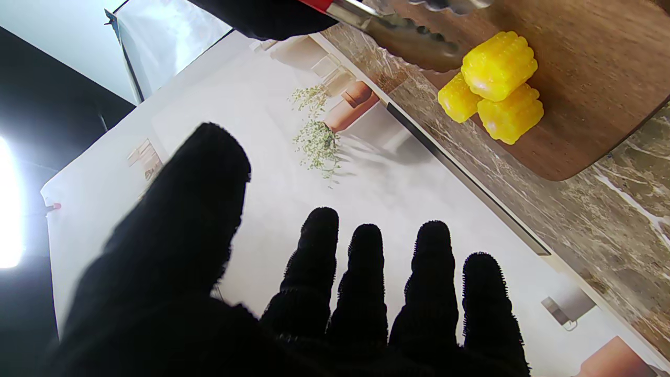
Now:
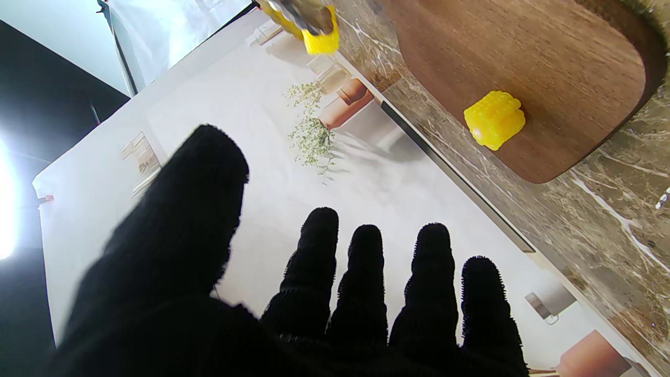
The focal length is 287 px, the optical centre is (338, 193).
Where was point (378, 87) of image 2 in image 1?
[384, 88]
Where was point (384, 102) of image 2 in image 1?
[390, 104]
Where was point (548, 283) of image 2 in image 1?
[565, 287]
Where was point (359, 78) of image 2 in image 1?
[364, 80]
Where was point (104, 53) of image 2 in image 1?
[112, 63]
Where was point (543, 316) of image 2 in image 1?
[561, 322]
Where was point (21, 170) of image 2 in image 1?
[28, 179]
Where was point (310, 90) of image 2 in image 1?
[314, 94]
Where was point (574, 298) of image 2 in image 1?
[594, 302]
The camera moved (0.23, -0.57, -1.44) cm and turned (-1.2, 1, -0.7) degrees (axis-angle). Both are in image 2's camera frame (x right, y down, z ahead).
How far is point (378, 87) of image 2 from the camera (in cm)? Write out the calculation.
Match in image 1: (384, 88)
Lens distortion: small
Without the rotation = (384, 88) rotated by (1.2, -1, 0.7) degrees = (381, 82)
Shift in y = 82 - 87 = -5 px, too small to triangulate
Estimated depth ≈ 61.5 cm
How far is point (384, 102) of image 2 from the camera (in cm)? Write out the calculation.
Match in image 1: (390, 104)
Lens distortion: small
Without the rotation = (390, 104) rotated by (1.2, -1, 0.7) degrees = (386, 98)
Shift in y = 98 - 102 = -4 px, too small to triangulate
Estimated depth ≈ 73.4 cm
